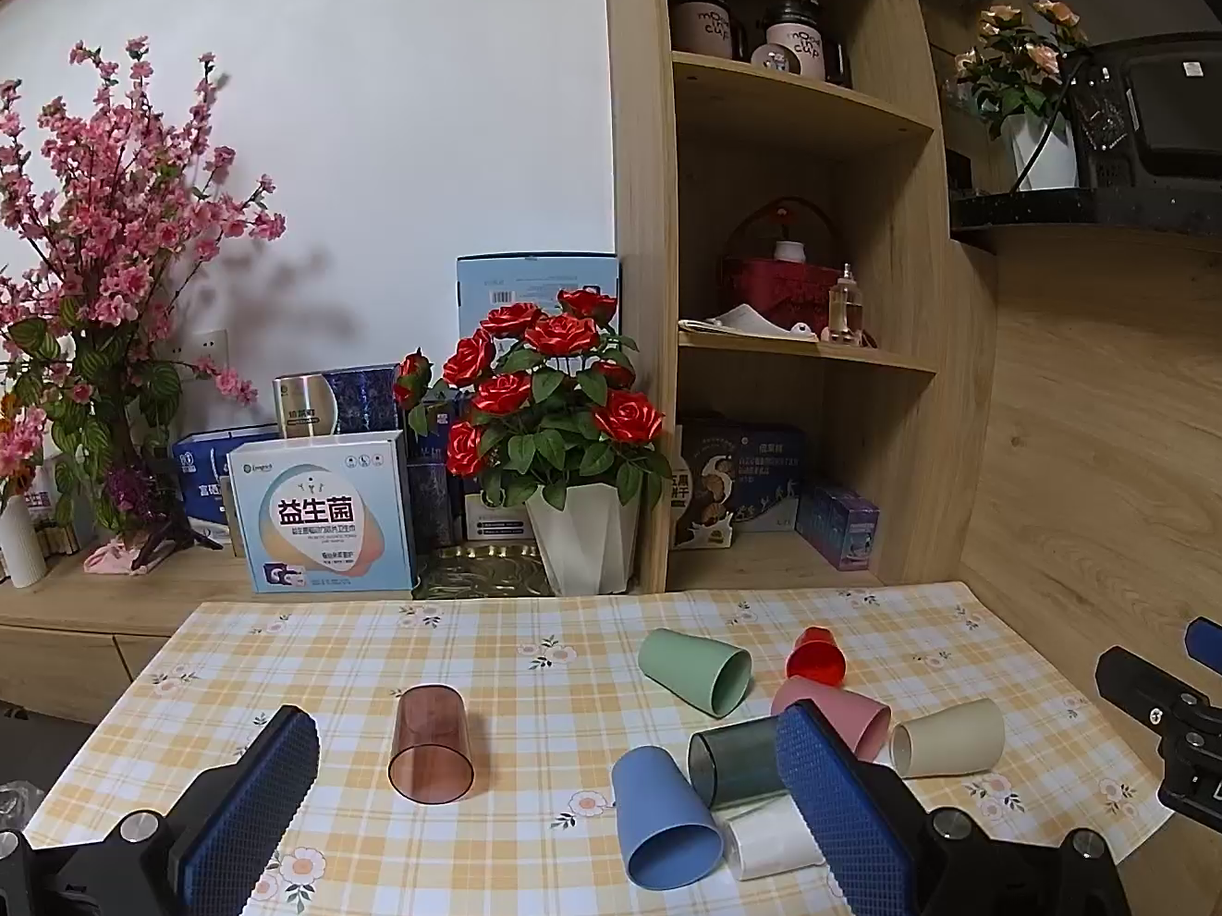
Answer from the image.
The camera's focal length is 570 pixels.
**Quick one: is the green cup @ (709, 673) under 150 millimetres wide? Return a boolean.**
true

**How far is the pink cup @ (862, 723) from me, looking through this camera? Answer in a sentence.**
The depth is 413 millimetres.

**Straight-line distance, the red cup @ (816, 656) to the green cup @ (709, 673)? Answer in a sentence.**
It's about 156 millimetres.

